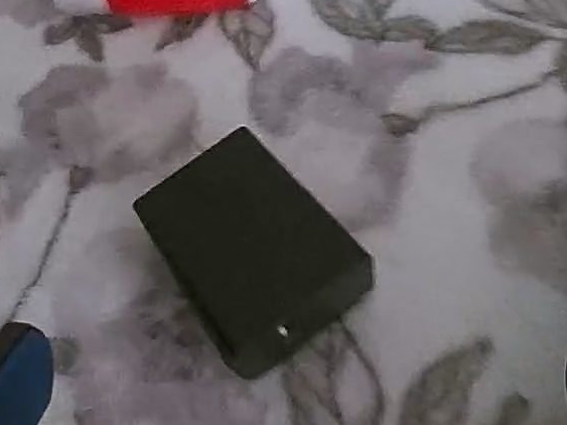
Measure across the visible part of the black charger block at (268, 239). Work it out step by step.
Real size ≈ 3.9 cm
Endpoints: (187, 298), (320, 203)
Size in pixels = √((320 − 187)² + (298 − 203)²) = 163 px
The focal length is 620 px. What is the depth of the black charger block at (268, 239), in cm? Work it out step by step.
Distance from the camera = focal length × real size ÷ size in pixels = 620 × 3.9 ÷ 163 = 14.8 cm
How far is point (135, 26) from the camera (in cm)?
21.4
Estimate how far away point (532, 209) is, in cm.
17.0
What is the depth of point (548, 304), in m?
0.157
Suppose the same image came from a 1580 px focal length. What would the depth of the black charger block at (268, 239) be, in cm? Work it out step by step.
Distance from the camera = focal length × real size ÷ size in pixels = 1580 × 3.9 ÷ 163 = 37.8 cm
